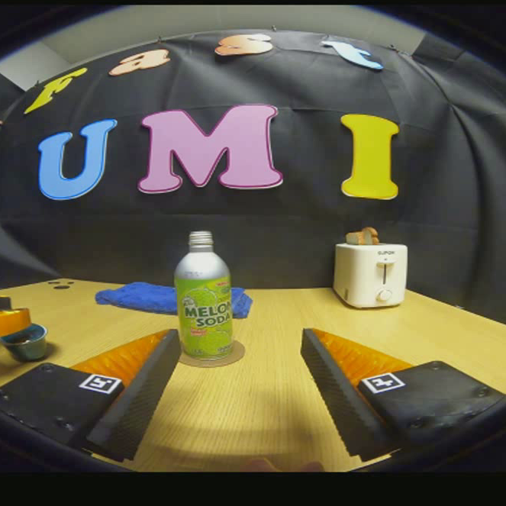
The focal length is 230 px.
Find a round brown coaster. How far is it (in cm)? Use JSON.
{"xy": [237, 352], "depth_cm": 27.5}
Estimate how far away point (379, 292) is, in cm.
38.3
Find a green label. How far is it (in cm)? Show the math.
Position in the image: (204, 294)
Opposite edges: (178, 319), (231, 316)
Size in the image = sqrt((231 - 178)^2 + (319 - 316)^2) = 53 px
True size: about 6.0 cm
Depth = focal length * true size / size in the image = 230 * 6.0 / 53 = 26.0 cm
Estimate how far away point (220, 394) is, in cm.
18.4
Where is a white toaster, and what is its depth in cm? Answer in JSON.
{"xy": [370, 264], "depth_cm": 38.4}
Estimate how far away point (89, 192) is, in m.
0.532
